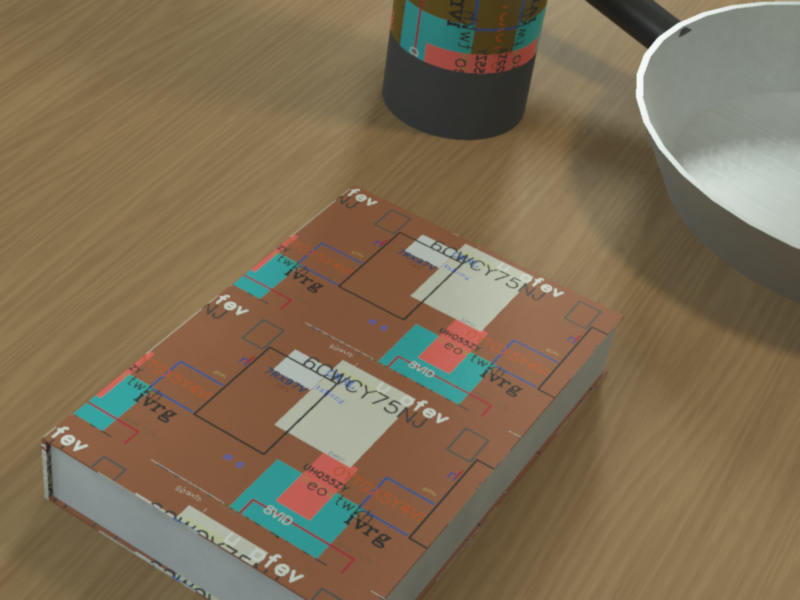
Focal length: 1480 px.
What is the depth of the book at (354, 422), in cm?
58.0
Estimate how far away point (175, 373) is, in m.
0.552
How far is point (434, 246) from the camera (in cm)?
62.8
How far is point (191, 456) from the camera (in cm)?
52.2
